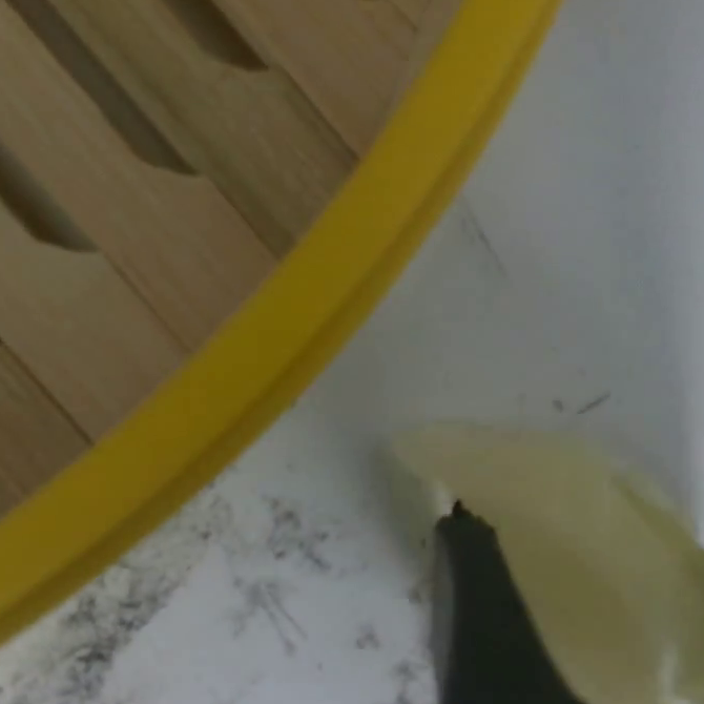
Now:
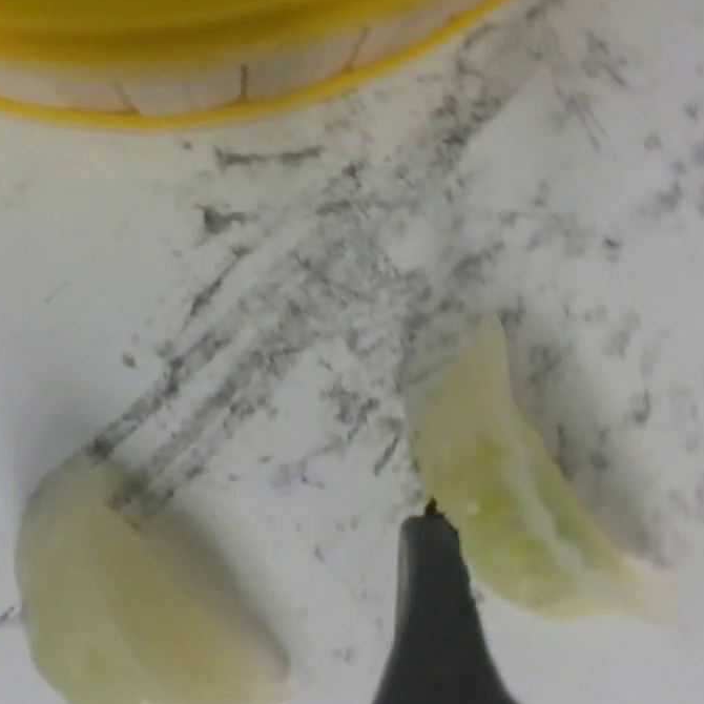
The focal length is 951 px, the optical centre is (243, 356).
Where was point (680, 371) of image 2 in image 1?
out of view
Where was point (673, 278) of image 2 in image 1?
out of view
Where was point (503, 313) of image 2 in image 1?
out of view
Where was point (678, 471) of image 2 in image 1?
out of view
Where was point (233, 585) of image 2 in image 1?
out of view
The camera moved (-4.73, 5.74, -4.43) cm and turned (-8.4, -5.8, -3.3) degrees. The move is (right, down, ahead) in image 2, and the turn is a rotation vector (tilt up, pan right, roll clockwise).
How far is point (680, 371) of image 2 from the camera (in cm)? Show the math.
Match in image 1: out of view, so can't triangulate
Estimated depth ≈ 17.8 cm
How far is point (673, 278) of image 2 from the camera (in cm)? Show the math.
Match in image 1: out of view, so can't triangulate
Estimated depth ≈ 17.7 cm
